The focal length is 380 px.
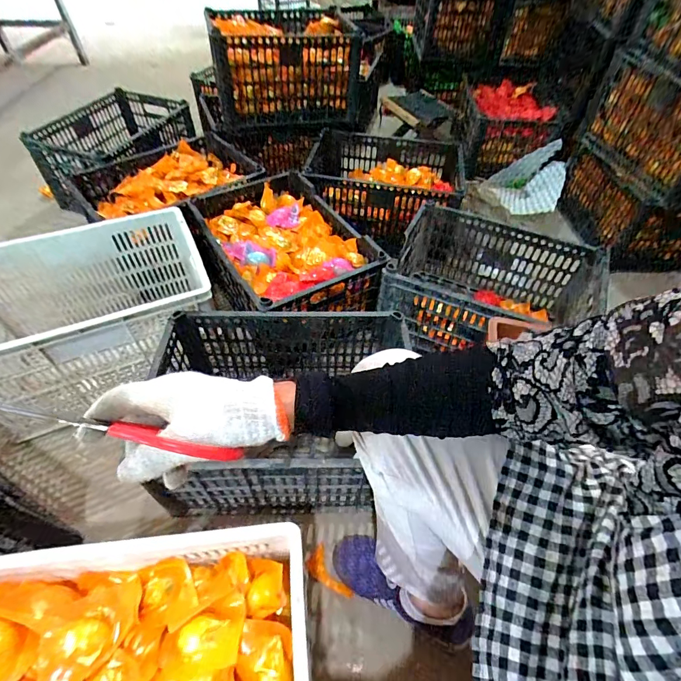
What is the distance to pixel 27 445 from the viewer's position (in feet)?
2.594

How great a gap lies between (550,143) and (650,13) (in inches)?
15.97

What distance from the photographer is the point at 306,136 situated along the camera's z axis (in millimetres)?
1383

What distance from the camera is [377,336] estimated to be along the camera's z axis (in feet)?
2.611

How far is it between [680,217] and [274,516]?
1.257m

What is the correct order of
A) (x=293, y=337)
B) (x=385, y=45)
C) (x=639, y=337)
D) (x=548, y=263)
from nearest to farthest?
1. (x=639, y=337)
2. (x=293, y=337)
3. (x=548, y=263)
4. (x=385, y=45)

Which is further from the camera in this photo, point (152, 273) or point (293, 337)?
point (152, 273)

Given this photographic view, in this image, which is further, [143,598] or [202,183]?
[202,183]

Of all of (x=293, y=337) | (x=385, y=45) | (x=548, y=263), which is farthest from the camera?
(x=385, y=45)

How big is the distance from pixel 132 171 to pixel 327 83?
66.5 centimetres

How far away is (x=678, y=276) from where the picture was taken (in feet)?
3.678

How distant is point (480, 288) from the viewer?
106.0 cm

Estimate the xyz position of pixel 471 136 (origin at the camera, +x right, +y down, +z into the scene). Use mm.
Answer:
(454, -709, 1332)

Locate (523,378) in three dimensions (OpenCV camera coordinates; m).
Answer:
(0.145, 0.030, 0.305)

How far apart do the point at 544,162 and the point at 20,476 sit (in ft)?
5.657

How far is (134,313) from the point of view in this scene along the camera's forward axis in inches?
27.15

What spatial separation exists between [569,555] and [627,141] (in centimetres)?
120.9

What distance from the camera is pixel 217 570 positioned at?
506mm

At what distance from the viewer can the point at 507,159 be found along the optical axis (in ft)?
4.640

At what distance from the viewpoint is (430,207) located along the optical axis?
3.213ft

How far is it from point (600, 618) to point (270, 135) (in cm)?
150.1

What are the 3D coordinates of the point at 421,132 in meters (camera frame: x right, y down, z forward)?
(0.330, -0.848, 1.562)
